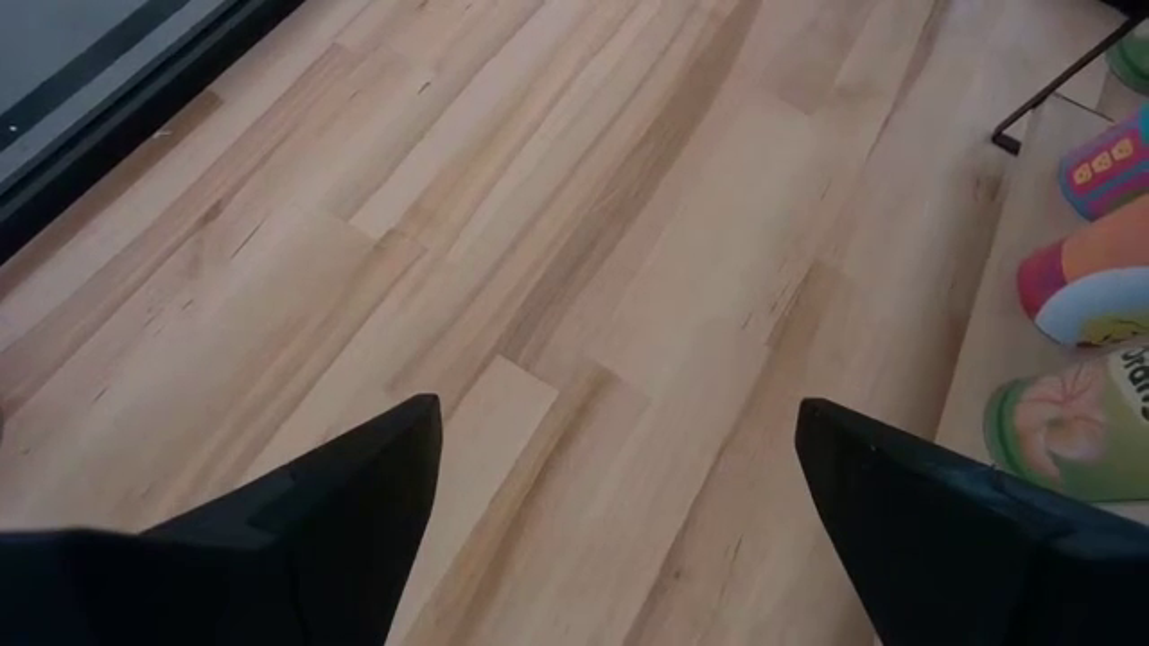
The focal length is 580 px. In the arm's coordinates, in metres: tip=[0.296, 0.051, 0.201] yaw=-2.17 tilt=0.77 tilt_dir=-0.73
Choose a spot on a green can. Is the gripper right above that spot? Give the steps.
Green can: at (1067, 419)
Going straight down, the gripper lands at: (548, 528)
Error right in the image ~ 0.230 m
Error up in the image ~ 0.041 m
Image right, in the arm's axes = (cos(yaw), sin(yaw)) = (cos(-2.17), sin(-2.17)) = (-0.564, -0.826)
Image up, in the arm's axes = (-sin(yaw), cos(yaw)) = (0.826, -0.564)
Move = error right * image right + error up * image up = 0.230 * (-0.564, -0.826) + 0.041 * (0.826, -0.564) = (-0.096, -0.213) m
Target = tip + move = (0.296, 0.051) + (-0.096, -0.213) = (0.200, -0.162) m
Length of the move = sqrt((-0.096)**2 + (-0.213)**2) = 0.234 m
Lined up (within 0.02 m)? 0.234 >= 0.02, so no
